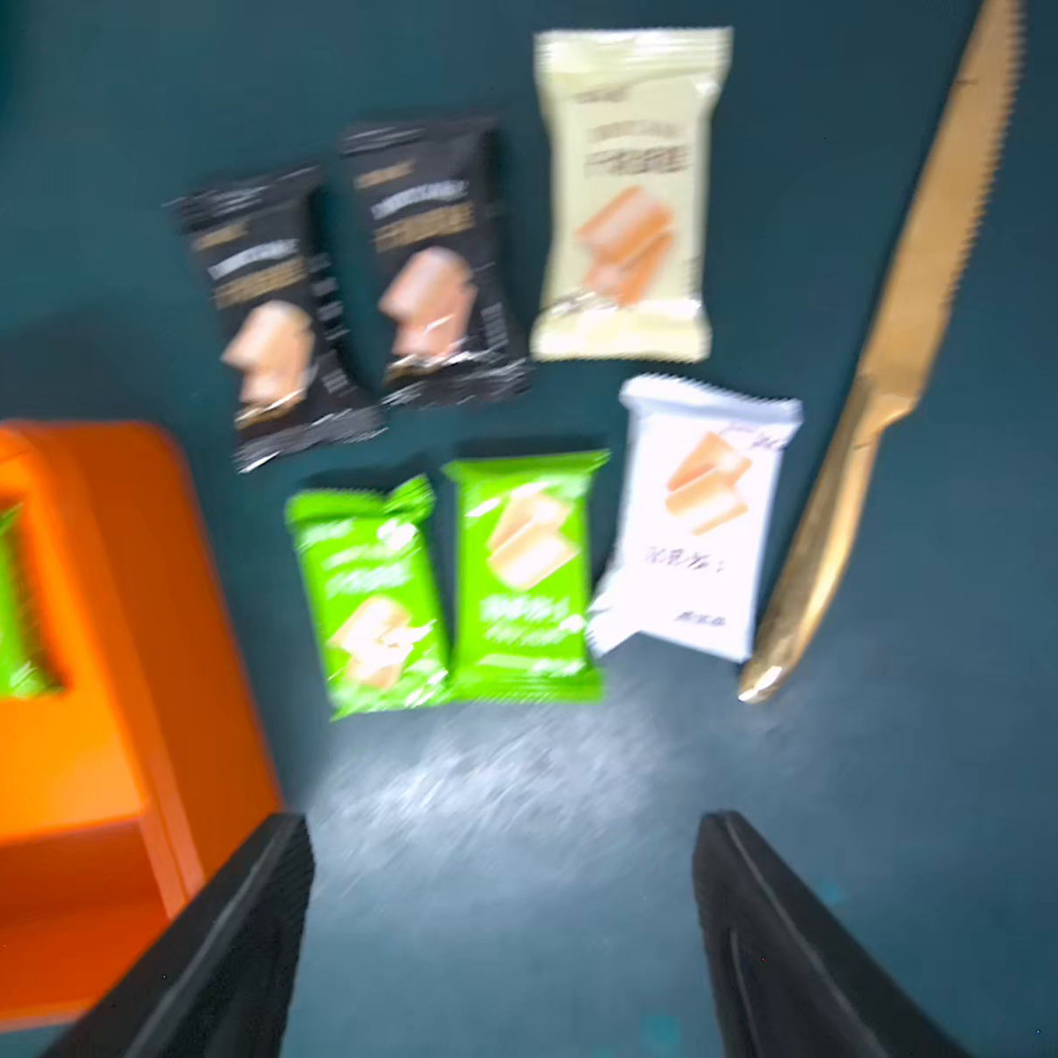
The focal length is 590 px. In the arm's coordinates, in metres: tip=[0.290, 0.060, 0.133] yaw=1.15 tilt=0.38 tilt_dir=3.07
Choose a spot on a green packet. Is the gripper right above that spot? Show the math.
Green packet: pixel (519, 659)
Going straight down, the gripper lands at: (539, 638)
Error right in the picture ≈ -0.007 m
Error up in the picture ≈ -0.007 m
Picture right, in the arm's axes = (cos(yaw), sin(yaw)) = (cos(1.15), sin(1.15)) = (0.408, 0.913)
Picture up, in the arm's axes = (-sin(yaw), cos(yaw)) = (-0.913, 0.408)
Move = error right × picture right + error up × picture up = -0.007 × (0.408, 0.913) + (-0.007) × (-0.913, 0.408) = (0.004, -0.009) m
Goal = tip + move = (0.290, 0.060) + (0.004, -0.009) = (0.294, 0.051) m
Length of the move = √(0.004² + (-0.009)²) = 0.010 m
Lined up (within 0.02 m)? 0.010 < 0.02, so yes
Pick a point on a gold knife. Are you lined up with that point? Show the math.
Gold knife: pixel (913, 314)
Going straight down, the gripper lands at: (539, 638)
Error right in the picture ≈ 0.119 m
Error up in the picture ≈ 0.102 m
Picture right, in the arm's axes = (cos(yaw), sin(yaw)) = (cos(1.15), sin(1.15)) = (0.408, 0.913)
Picture up, in the arm's axes = (-sin(yaw), cos(yaw)) = (-0.913, 0.408)
Move = error right × picture right + error up × picture up = 0.119 × (0.408, 0.913) + 0.102 × (-0.913, 0.408) = (-0.045, 0.150) m
Goal = tip + move = (0.290, 0.060) + (-0.045, 0.150) = (0.245, 0.210) m
Length of the move = √((-0.045)² + 0.150²) = 0.157 m
Lined up (within 0.02 m)? 0.157 ≥ 0.02, so no
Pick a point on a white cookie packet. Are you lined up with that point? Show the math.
White cookie packet: pixel (708, 438)
Going straight down, the gripper lands at: (539, 638)
Error right in the picture ≈ 0.054 m
Error up in the picture ≈ 0.065 m
Picture right, in the arm's axes = (cos(yaw), sin(yaw)) = (cos(1.15), sin(1.15)) = (0.408, 0.913)
Picture up, in the arm's axes = (-sin(yaw), cos(yaw)) = (-0.913, 0.408)
Move = error right × picture right + error up × picture up = 0.054 × (0.408, 0.913) + 0.065 × (-0.913, 0.408) = (-0.037, 0.076) m
Goal = tip + move = (0.290, 0.060) + (-0.037, 0.076) = (0.253, 0.136) m
Length of the move = √((-0.037)² + 0.076²) = 0.085 m
Lined up (within 0.02 m)? 0.085 ≥ 0.02, so no
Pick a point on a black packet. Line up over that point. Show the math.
Black packet: pixel (420, 163)
Going straight down, the gripper lands at: (539, 638)
Error right in the picture ≈ -0.039 m
Error up in the picture ≈ 0.147 m
Picture right, in the arm's axes = (cos(yaw), sin(yaw)) = (cos(1.15), sin(1.15)) = (0.408, 0.913)
Picture up, in the arm's axes = (-sin(yaw), cos(yaw)) = (-0.913, 0.408)
Move = error right × picture right + error up × picture up = -0.039 × (0.408, 0.913) + 0.147 × (-0.913, 0.408) = (-0.150, 0.024) m
Goal = tip + move = (0.290, 0.060) + (-0.150, 0.024) = (0.140, 0.084) m
Length of the move = √((-0.150)² + 0.024²) = 0.152 m
Lined up before the move (within 0.02 m)? 0.152 ≥ 0.02, so no
